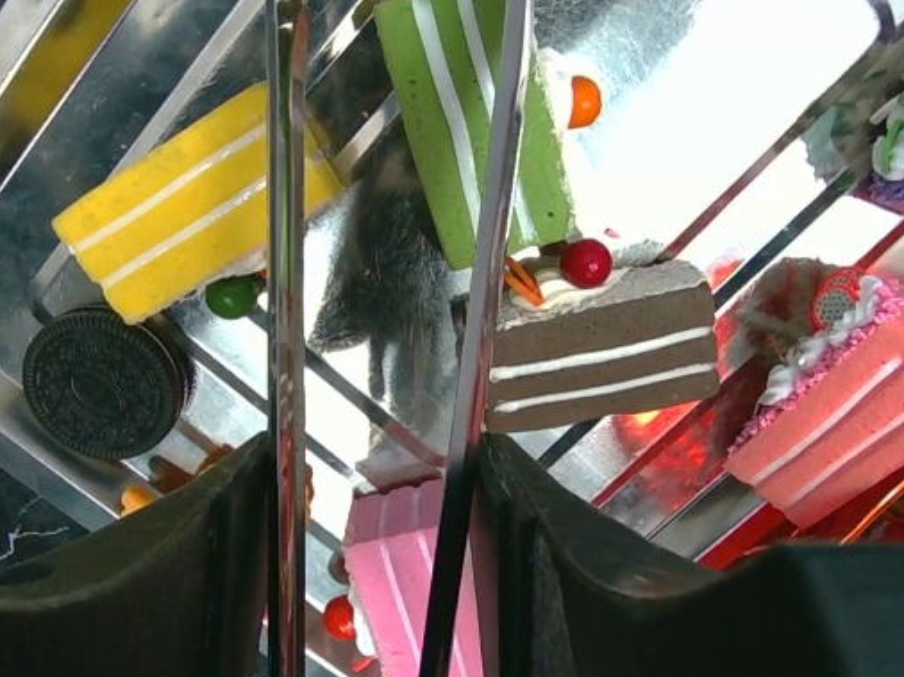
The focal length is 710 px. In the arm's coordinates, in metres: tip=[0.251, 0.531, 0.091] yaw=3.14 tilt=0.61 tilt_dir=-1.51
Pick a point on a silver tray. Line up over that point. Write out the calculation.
Silver tray: pixel (731, 40)
Going straight down, the gripper lands at: (390, 361)
Gap right in the picture ≈ 0.090 m
Gap up in the picture ≈ 0.090 m
Picture right, in the arm's axes = (cos(yaw), sin(yaw)) = (cos(3.14), sin(3.14)) = (-1.000, 0.002)
Picture up, in the arm's axes = (-sin(yaw), cos(yaw)) = (-0.002, -1.000)
Move = gap right · picture right + gap up · picture up = 0.090 · (-1.000, 0.002) + 0.090 · (-0.002, -1.000) = (-0.090, -0.090) m
Goal = tip + move = (0.251, 0.531) + (-0.090, -0.090) = (0.161, 0.441) m
Distance to move = √((-0.090)² + (-0.090)²) = 0.127 m
Lined up already (within 0.02 m)? 0.127 ≥ 0.02, so no
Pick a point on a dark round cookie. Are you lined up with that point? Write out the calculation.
Dark round cookie: pixel (104, 383)
Going straight down, the gripper lands at: (390, 361)
Gap right in the picture ≈ -0.081 m
Gap up in the picture ≈ -0.003 m
Picture right, in the arm's axes = (cos(yaw), sin(yaw)) = (cos(3.14), sin(3.14)) = (-1.000, 0.002)
Picture up, in the arm's axes = (-sin(yaw), cos(yaw)) = (-0.002, -1.000)
Move = gap right · picture right + gap up · picture up = -0.081 · (-1.000, 0.002) + (-0.003) · (-0.002, -1.000) = (0.081, 0.003) m
Goal = tip + move = (0.251, 0.531) + (0.081, 0.003) = (0.332, 0.534) m
Distance to move = √(0.081² + 0.003²) = 0.081 m
Lined up (within 0.02 m)? 0.081 ≥ 0.02, so no
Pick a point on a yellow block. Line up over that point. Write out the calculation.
Yellow block: pixel (156, 233)
Going straight down, the gripper lands at: (390, 361)
Gap right in the picture ≈ -0.056 m
Gap up in the picture ≈ 0.040 m
Picture right, in the arm's axes = (cos(yaw), sin(yaw)) = (cos(3.14), sin(3.14)) = (-1.000, 0.002)
Picture up, in the arm's axes = (-sin(yaw), cos(yaw)) = (-0.002, -1.000)
Move = gap right · picture right + gap up · picture up = -0.056 · (-1.000, 0.002) + 0.040 · (-0.002, -1.000) = (0.056, -0.040) m
Goal = tip + move = (0.251, 0.531) + (0.056, -0.040) = (0.307, 0.491) m
Distance to move = √(0.056² + (-0.040)²) = 0.069 m
Lined up already (within 0.02 m)? 0.069 ≥ 0.02, so no
